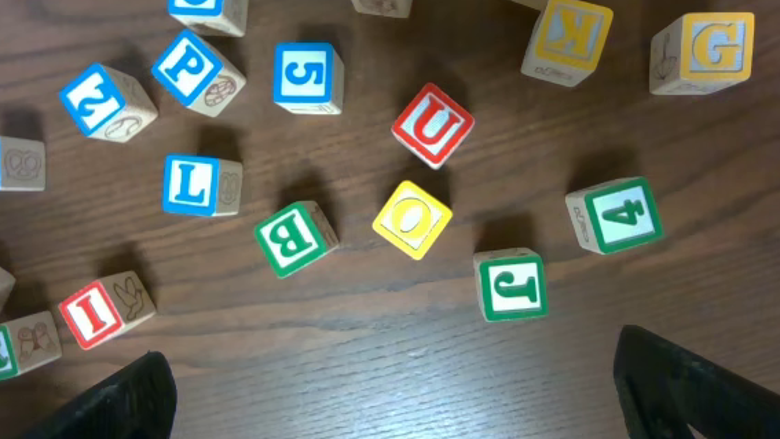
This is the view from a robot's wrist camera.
Operator: is the red-lettered cube at pixel (434, 124) over 7.3 cm wide
Robot: No
